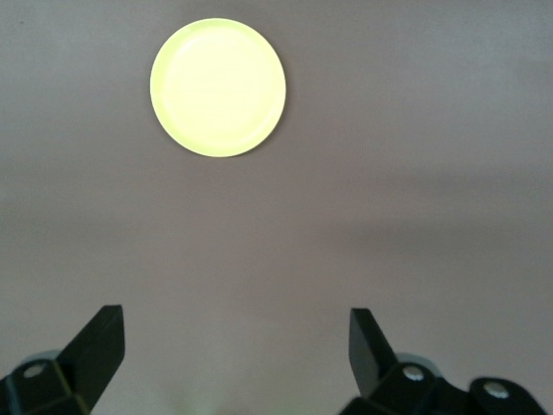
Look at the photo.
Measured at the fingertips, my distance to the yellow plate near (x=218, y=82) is 42.4 centimetres.
